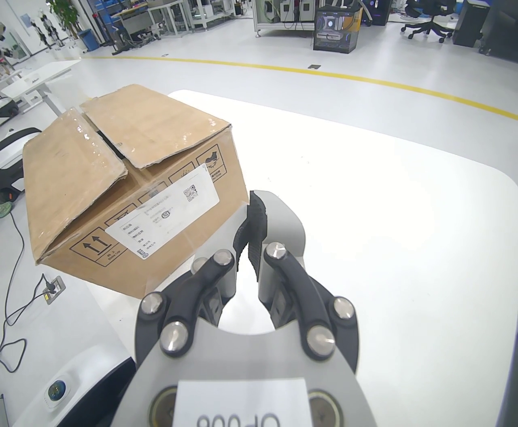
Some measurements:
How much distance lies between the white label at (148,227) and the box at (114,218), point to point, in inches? 1.6 in
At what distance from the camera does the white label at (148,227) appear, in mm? 229 mm
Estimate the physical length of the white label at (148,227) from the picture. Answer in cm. 12.7 cm
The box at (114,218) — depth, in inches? 7.7 in
